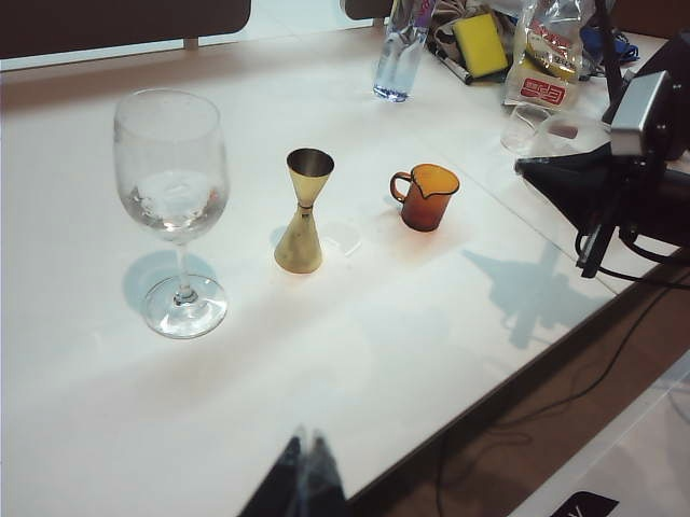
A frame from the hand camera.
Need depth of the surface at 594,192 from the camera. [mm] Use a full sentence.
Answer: The camera sees the surface at 594,192 at a depth of 405 mm.
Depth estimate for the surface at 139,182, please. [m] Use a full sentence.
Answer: Looking through the camera, the surface at 139,182 is about 0.31 m away.
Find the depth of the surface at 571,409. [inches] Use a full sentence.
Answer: The range from the camera to the surface at 571,409 is 49 in.
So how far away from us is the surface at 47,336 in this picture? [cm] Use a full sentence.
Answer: The camera is separated from the surface at 47,336 by 41 cm.
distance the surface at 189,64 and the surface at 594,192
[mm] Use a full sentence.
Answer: The 3D distance between the surface at 189,64 and the surface at 594,192 comes to 631 mm.
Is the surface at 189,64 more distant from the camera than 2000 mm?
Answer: no
